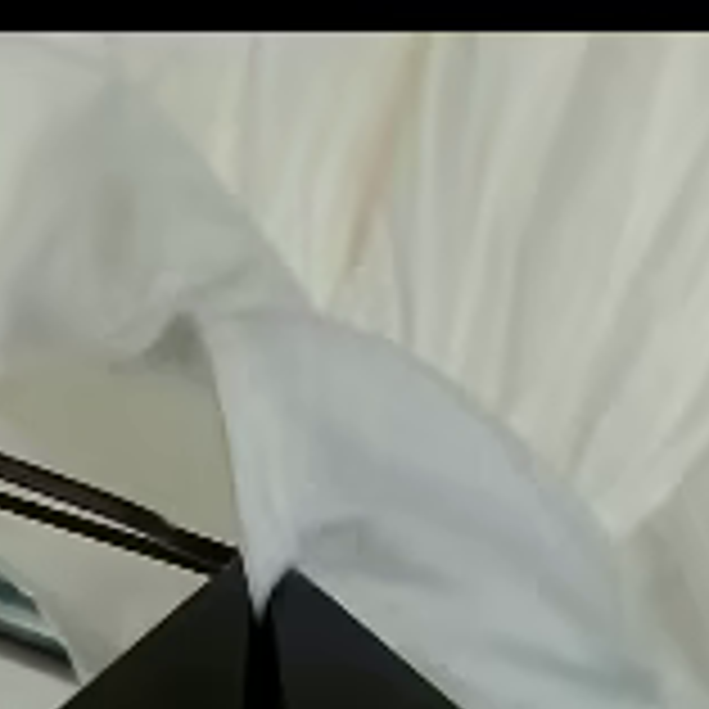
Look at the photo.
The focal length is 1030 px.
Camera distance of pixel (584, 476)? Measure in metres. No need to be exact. 0.37 m.
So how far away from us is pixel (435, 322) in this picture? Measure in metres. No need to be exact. 0.36 m.
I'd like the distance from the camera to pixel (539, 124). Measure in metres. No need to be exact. 0.36 m.
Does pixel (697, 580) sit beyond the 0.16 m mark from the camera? Yes.
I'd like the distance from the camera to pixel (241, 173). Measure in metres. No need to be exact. 0.36 m.
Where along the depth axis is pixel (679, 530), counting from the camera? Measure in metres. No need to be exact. 0.37 m.
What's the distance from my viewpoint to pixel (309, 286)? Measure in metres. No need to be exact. 0.37 m.
